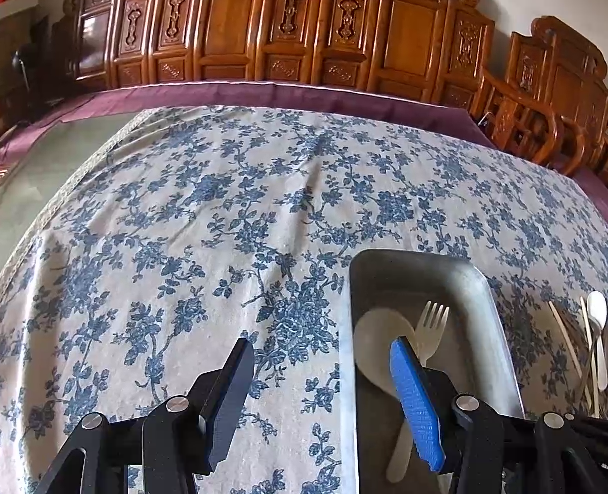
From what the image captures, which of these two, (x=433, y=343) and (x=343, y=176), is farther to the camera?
(x=343, y=176)

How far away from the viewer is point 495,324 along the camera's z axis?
7.86 inches

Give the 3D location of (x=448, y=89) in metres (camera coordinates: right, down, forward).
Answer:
(0.566, -0.647, 1.024)

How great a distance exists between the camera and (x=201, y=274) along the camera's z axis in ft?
0.901

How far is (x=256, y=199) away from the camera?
357 mm

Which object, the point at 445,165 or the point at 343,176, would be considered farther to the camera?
the point at 445,165

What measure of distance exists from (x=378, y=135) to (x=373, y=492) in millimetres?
521

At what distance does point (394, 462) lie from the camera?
16.3cm

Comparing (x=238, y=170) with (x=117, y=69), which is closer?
(x=238, y=170)

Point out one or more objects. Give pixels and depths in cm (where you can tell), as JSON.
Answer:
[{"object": "small white spoon", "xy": [597, 311]}, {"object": "tray", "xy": [488, 296], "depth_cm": 21.5}]

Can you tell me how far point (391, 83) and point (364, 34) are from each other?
0.737 ft

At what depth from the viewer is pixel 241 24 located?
95.9cm

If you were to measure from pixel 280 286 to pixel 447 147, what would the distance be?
0.451 meters

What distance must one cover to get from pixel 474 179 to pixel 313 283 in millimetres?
362

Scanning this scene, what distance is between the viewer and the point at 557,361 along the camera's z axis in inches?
8.82

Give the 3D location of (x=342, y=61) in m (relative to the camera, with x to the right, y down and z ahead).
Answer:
(0.135, -0.716, 1.019)

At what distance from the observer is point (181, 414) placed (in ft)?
0.237

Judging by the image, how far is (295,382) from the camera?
0.212 meters
